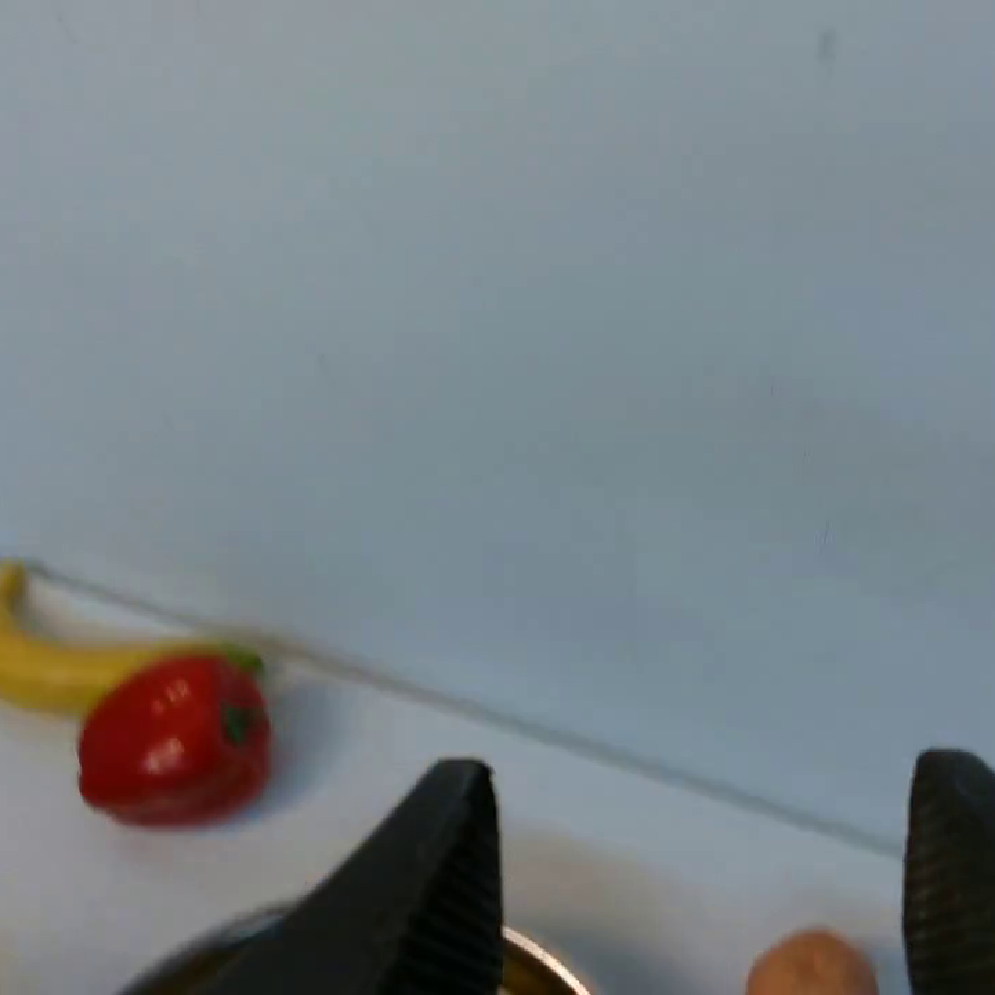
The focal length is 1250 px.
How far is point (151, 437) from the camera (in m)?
0.62
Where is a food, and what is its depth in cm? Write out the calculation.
Position in the image: (173, 744)
Edge pixels: (174, 659), (174, 824)
Apparent size = 824 - 659 = 165 px
Real size ≈ 8.2 cm
Distance = focal length × real size / apparent size = 1250 × 8.2 / 165 = 62.1 cm
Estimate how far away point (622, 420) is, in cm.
48.7
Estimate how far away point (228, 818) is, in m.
0.65
